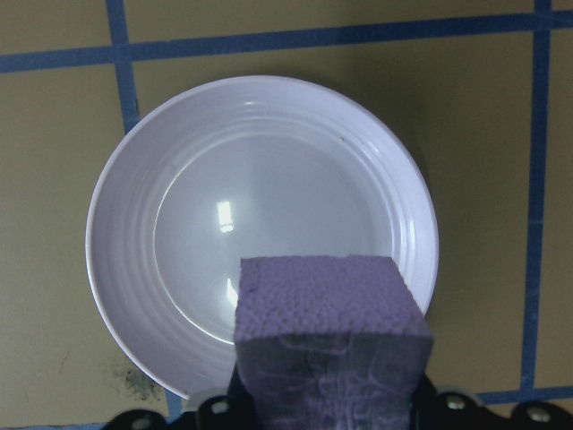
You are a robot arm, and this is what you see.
### checking depth order, point (457, 401) or point (329, 68) nearer the camera?
Out of point (457, 401) and point (329, 68), closest to the camera is point (457, 401).

### checking depth order, point (314, 333) or point (465, 233) nearer the camera?
Out of point (314, 333) and point (465, 233), closest to the camera is point (314, 333).

### Compute the depth of point (185, 176) in camera coordinates.
The distance from the camera to point (185, 176) comes out to 24.2 centimetres.

### What distance is point (406, 177) from the camera at?
In camera coordinates, point (406, 177) has a depth of 23.1 centimetres.

